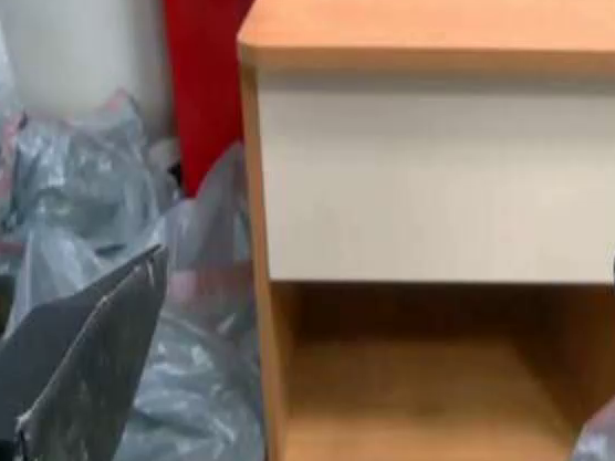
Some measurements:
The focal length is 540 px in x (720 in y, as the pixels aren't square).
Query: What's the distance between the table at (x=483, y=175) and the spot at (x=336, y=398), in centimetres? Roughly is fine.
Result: 33 centimetres
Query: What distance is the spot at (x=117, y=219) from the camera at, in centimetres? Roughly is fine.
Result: 82 centimetres
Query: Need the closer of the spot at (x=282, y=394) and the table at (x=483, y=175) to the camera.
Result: the table at (x=483, y=175)
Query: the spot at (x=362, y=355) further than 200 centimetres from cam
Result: no
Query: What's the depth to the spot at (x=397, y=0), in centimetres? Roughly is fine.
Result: 46 centimetres
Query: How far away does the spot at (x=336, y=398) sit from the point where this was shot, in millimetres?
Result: 680 millimetres
